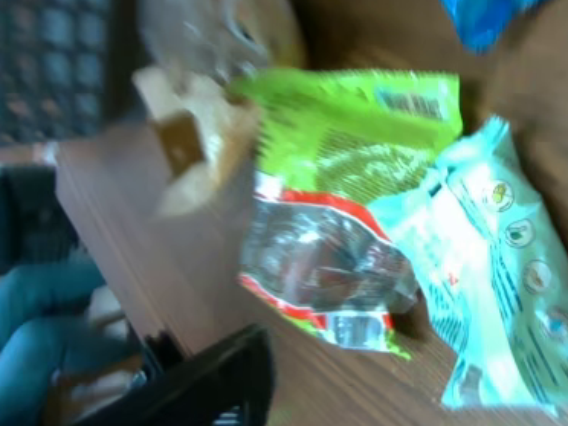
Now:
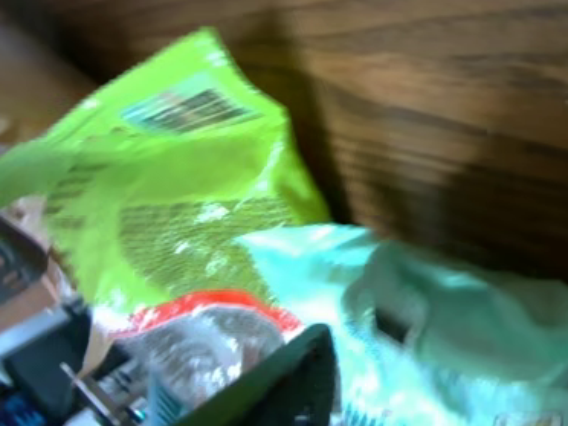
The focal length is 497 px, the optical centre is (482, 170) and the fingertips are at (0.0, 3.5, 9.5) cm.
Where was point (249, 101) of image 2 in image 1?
[451, 116]
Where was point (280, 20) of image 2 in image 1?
[479, 88]
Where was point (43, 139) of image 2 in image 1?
[310, 75]
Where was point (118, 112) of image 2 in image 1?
[373, 84]
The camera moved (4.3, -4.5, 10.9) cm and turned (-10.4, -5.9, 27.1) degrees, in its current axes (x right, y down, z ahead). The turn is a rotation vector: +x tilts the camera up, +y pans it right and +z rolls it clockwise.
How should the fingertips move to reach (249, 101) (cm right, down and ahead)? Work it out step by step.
Same point in image 1: (451, 116)
Lens distortion: small
Corrected for the turn = (451, 116) rotated by (10.4, 5.9, -27.1) degrees = (457, 35)
Parallax in x = 457 - 249 = 208 px
Pixels from centre = 457 - 482 = -25 px
Depth = (focal length * move right - pixels from centre * move ahead) / parallax = (497 * 4.3 - (-25) * 10.9) / 208 = (2137.1 - (-272.5)) / 208 = 2409.6 / 208 = 11.6 cm
Right of the camera = (x - centre x) * depth / focal length = (249 - 482) * 11.6 / 497 = -5.4 cm
Down from the camera = (y - centre y) * depth / focal length = (101 - 170) * 11.6 / 497 = -1.6 cm
From the fingertips = (right, down, depth) - fingertips = (-5.4, -1.6, 11.6) - (0.0, 3.5, 9.5) = (-5.4, -5.1, 2.1) cm
Between the fingers? no
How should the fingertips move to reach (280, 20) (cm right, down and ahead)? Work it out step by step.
Same point in image 1: (479, 88)
Lens distortion: small
Corrected for the turn = (479, 88) rotated by (10.4, 5.9, -27.1) degrees = (469, -6)
Parallax in x = 469 - 280 = 189 px
Pixels from centre = 469 - 482 = -13 px
Depth = (focal length * move right - pixels from centre * move ahead) / parallax = (497 * 4.3 - (-13) * 10.9) / 189 = (2137.1 - (-141.7)) / 189 = 2278.8 / 189 = 12.1 cm
Right of the camera = (x - centre x) * depth / focal length = (280 - 482) * 12.1 / 497 = -4.9 cm
Down from the camera = (y - centre y) * depth / focal length = (20 - 170) * 12.1 / 497 = -3.7 cm
From the fingertips = (right, down, depth) - fingertips = (-4.9, -3.7, 12.1) - (0.0, 3.5, 9.5) = (-4.9, -7.2, 2.6) cm
Between the fingers? no
